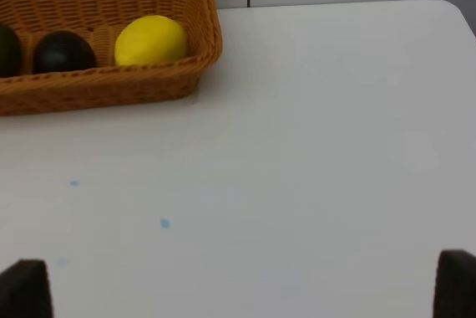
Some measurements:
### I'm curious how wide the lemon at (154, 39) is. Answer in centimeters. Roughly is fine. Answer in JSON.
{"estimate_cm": 7}

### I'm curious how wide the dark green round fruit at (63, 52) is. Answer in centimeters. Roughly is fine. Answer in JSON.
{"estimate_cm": 6}

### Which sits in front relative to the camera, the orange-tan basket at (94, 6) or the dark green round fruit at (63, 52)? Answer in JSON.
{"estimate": "dark green round fruit"}

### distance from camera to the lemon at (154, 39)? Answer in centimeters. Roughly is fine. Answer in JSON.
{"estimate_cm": 52}

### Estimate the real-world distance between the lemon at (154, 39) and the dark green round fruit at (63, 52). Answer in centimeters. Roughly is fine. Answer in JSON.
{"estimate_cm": 9}

